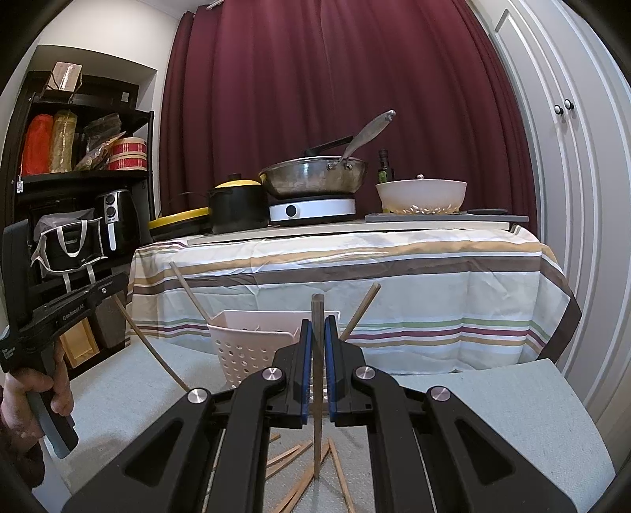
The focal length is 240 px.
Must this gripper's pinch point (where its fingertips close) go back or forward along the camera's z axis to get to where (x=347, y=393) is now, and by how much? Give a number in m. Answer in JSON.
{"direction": "back", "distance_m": 0.060}

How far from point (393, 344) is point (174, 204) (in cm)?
122.1

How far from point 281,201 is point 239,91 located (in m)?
0.84

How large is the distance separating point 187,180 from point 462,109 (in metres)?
1.34

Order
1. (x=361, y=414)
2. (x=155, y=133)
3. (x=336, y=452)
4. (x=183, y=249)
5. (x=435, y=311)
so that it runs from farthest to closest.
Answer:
(x=155, y=133) → (x=183, y=249) → (x=435, y=311) → (x=336, y=452) → (x=361, y=414)

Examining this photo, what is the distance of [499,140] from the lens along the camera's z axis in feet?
1.90

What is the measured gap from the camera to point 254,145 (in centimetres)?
100.9

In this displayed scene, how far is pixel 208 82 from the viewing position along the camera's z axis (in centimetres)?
94.9

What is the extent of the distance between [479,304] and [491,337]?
7.7 centimetres

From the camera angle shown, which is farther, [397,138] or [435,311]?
[397,138]

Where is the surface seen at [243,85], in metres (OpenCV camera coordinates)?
(-0.374, -0.916, 0.931)

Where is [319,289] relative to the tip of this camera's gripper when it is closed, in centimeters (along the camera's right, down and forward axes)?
(0.2, 1.1, 35.5)

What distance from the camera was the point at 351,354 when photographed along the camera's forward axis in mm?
89

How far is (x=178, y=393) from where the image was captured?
0.34 m

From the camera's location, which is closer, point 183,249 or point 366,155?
point 183,249

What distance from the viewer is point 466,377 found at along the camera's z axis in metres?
0.32

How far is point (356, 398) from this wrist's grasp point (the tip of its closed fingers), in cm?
6.3

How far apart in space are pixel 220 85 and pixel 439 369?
4.829 ft

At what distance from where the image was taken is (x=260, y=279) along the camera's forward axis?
51.8 centimetres

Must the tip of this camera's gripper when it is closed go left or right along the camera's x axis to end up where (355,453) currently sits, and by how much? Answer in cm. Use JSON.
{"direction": "right", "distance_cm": 4.5}

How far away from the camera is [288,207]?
0.59 meters

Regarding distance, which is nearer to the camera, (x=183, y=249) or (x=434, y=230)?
(x=434, y=230)

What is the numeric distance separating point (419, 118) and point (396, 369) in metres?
0.92

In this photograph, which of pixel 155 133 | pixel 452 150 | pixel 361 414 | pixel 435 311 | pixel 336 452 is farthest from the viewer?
pixel 155 133

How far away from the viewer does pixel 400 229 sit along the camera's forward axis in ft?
1.58

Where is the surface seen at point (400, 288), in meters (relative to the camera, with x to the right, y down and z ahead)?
(0.156, 0.041, 0.434)

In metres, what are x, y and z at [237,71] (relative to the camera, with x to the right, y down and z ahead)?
(-0.419, -1.015, 0.901)
